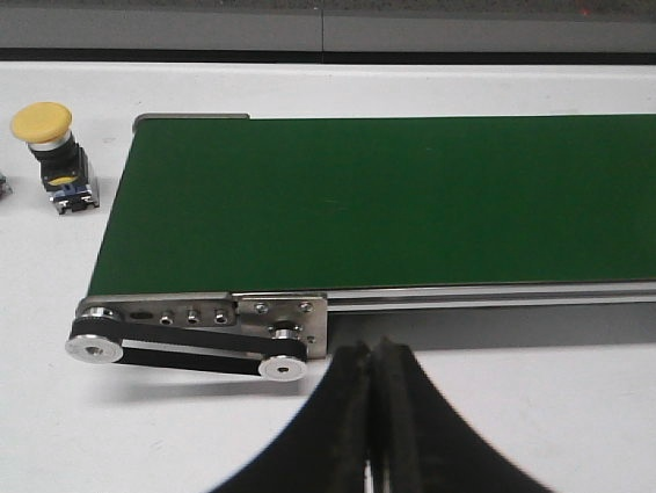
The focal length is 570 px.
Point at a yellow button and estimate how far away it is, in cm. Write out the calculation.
Location: (42, 122)
Opposite edges: (12, 122), (71, 122)
Apparent span = 71 - 12 = 59 px
True span ≈ 3.8 cm
Distance = focal length × true span / apparent span = 570 × 3.8 / 59 = 36.7 cm
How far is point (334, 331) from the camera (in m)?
0.38
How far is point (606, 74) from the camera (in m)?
0.58
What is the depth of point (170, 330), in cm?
30.2
